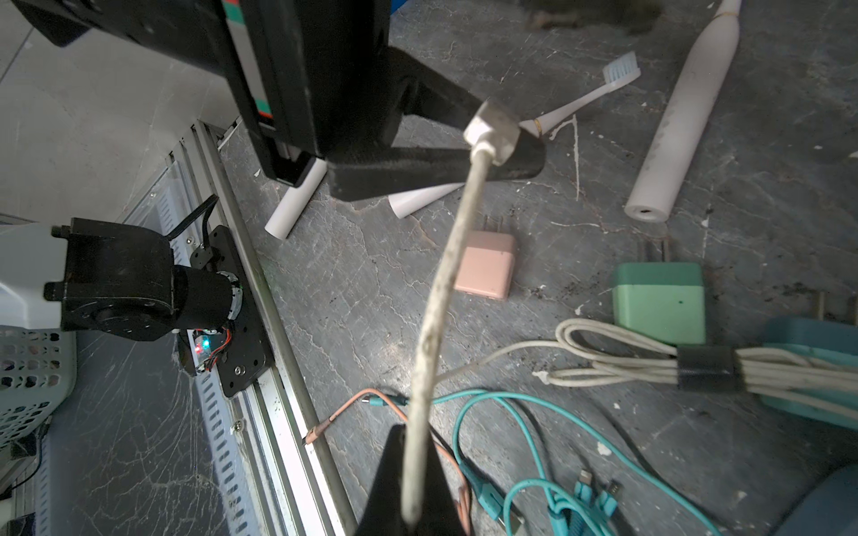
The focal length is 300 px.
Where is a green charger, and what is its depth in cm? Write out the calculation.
Position in the image: (659, 302)
Endpoints: (657, 262), (659, 340)
Size in pixels = sqrt((659 - 657)**2 + (340 - 262)**2) = 78 px
Actual size ~ 4.4 cm
Distance from the camera = focal length * actual size / size in pixels = 300 * 4.4 / 78 = 16.9 cm
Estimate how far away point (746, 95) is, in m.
0.20
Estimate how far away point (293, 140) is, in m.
0.10
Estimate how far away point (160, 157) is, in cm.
50.3
